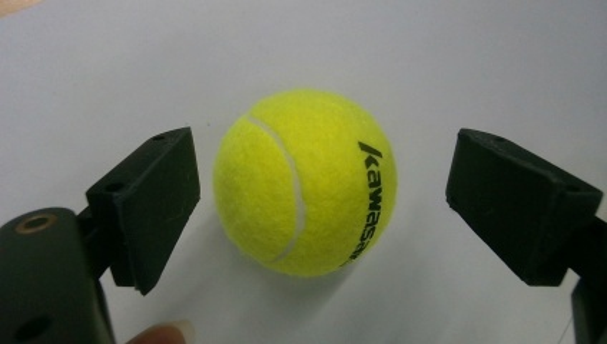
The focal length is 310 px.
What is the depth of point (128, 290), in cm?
12.2
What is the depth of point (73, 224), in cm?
6.4
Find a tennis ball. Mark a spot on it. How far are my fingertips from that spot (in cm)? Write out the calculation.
Where the fingertips would meet: at (317, 158), depth ≈ 10.8 cm
Tennis ball: at (304, 172), depth ≈ 8.6 cm
Ahead = object depth − fingertip depth = 8.6 − 10.8 = -2.2 cm
Right of the fingertips ≈ -0.4 cm
Down from the fingertips ≈ 0.5 cm
Straight-line distance = √(ahead² + right² + down²) = √((-2.2)² + (-0.4)² + 0.5²) = 2.3 cm
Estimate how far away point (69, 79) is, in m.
0.150
